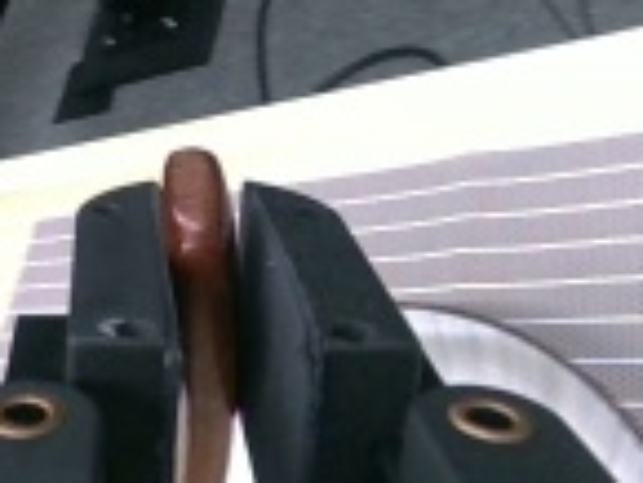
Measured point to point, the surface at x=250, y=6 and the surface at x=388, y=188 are 1.24 m apart.
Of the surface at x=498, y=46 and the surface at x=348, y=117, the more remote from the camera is the surface at x=498, y=46.
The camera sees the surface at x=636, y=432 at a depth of 0.26 m.
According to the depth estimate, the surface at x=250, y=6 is 1.55 m from the camera.
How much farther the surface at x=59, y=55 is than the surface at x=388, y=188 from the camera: 1.18 m.
